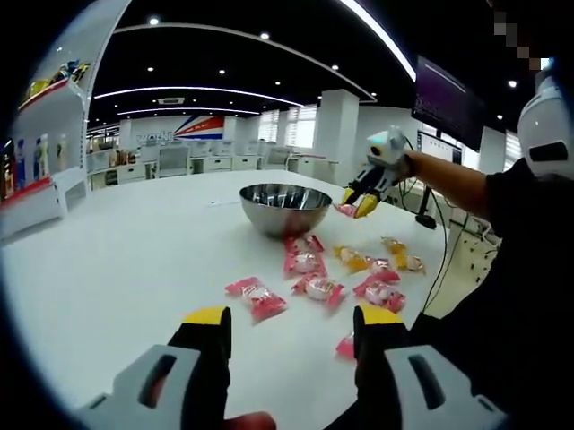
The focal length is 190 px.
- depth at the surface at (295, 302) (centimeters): 23.8
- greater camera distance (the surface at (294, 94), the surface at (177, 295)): surface at (294, 94)
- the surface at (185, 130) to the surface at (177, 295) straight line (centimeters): 825.2
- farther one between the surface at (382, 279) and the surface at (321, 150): surface at (321, 150)
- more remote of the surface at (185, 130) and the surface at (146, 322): surface at (185, 130)
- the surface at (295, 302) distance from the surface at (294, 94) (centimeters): 592.4
